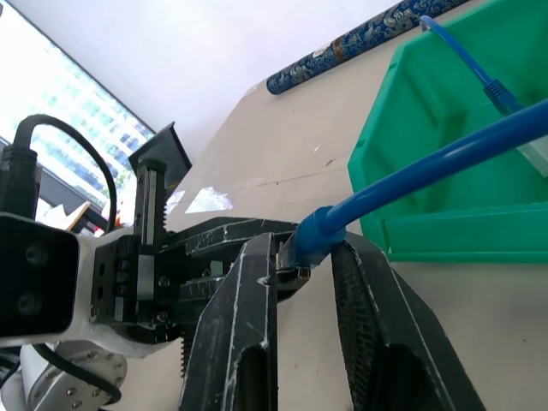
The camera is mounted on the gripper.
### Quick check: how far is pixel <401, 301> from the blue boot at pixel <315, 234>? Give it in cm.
2.5

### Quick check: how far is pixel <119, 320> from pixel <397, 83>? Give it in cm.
22.0

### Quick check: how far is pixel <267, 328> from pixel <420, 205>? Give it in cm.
19.0

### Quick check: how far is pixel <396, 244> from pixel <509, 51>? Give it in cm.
15.0

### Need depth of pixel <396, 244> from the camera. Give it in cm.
19.8

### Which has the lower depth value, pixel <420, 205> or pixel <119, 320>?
pixel <119, 320>

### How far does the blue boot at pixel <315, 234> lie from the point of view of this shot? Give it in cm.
8.3

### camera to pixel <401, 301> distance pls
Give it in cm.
6.5

